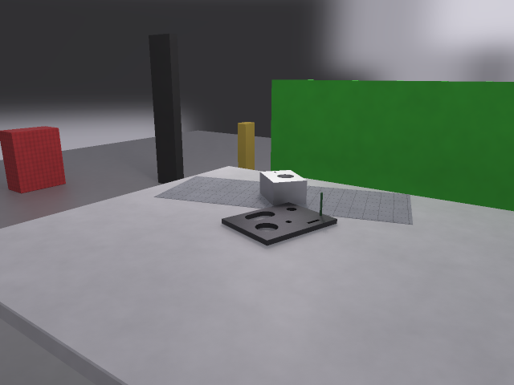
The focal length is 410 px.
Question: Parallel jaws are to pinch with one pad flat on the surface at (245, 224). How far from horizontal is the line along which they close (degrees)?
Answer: 89

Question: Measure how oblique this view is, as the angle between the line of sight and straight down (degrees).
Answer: 74

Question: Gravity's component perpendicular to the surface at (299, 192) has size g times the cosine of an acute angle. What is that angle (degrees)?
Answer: 90

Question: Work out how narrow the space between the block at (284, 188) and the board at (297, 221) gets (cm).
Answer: 1.2

